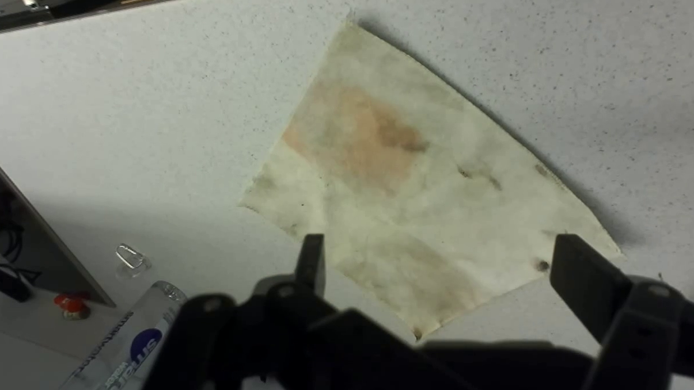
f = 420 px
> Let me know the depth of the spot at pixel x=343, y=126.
From where the picture was taken, the spot at pixel x=343, y=126 is about 0.395 meters away.
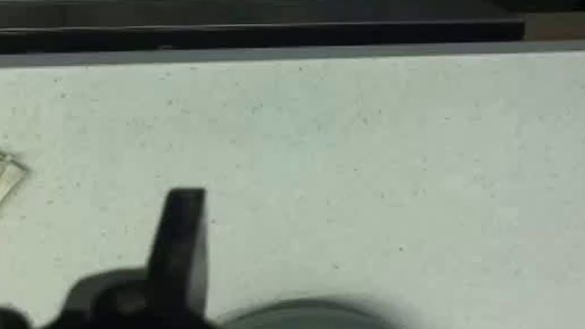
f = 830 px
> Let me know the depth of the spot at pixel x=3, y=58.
From where the picture was taken, the spot at pixel x=3, y=58 is about 0.497 meters away.
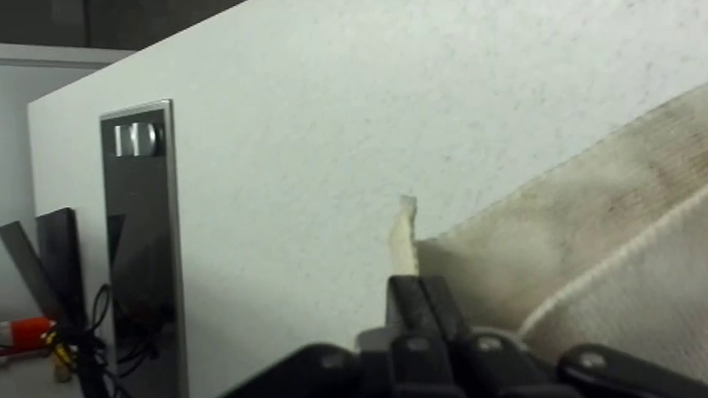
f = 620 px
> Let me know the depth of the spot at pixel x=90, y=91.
From where the picture was taken, the spot at pixel x=90, y=91 is about 1.007 meters away.
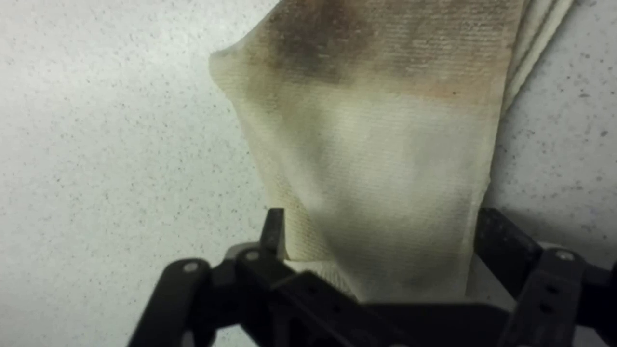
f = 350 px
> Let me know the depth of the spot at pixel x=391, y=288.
From where the picture was taken, the spot at pixel x=391, y=288 is about 0.167 meters away.
